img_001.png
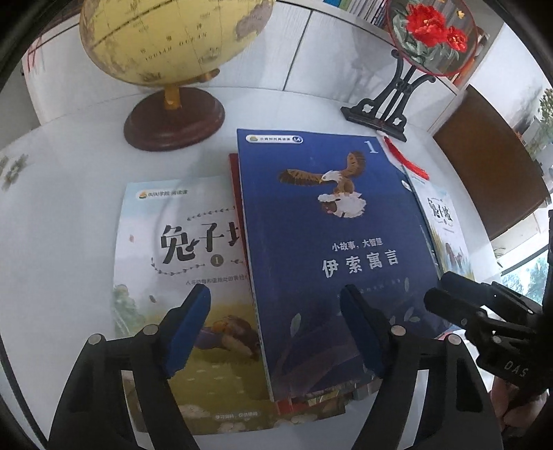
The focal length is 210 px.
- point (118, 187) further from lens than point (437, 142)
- no
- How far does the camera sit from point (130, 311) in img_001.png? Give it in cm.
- 12.5 centimeters
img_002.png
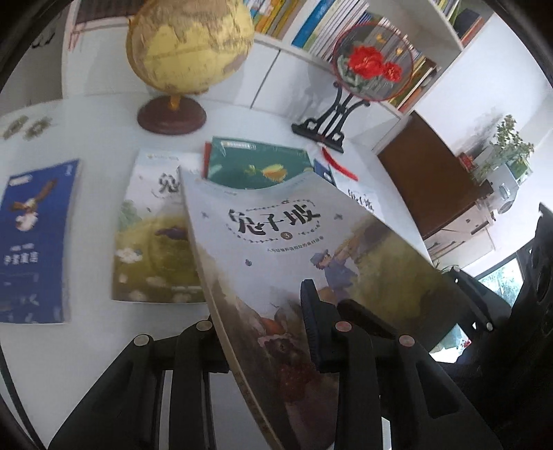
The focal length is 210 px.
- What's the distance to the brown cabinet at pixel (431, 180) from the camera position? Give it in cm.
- 51.4 centimeters
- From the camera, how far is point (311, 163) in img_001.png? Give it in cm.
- 18.4 centimeters
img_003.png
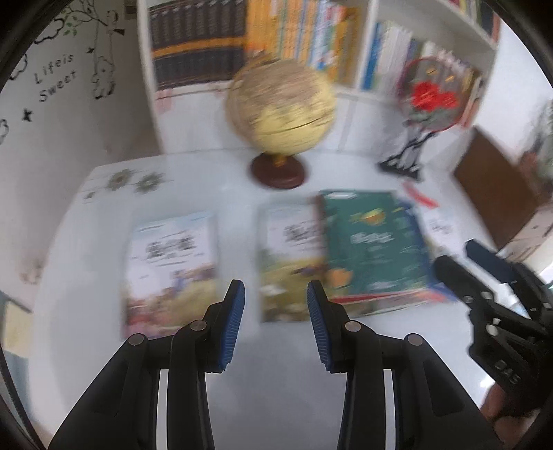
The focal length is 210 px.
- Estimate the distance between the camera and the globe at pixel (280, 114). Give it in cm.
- 28.5 centimeters
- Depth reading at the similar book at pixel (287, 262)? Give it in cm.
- 34.3 centimeters
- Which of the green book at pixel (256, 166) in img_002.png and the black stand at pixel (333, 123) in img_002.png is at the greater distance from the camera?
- the black stand
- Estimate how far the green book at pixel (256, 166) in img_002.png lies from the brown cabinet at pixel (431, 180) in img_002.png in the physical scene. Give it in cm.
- 56.2 centimeters
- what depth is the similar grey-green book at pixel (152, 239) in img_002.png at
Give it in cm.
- 21.2 centimeters
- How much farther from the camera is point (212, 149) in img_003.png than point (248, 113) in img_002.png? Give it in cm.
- 8.1 centimeters
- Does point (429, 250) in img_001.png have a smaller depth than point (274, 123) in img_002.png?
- yes
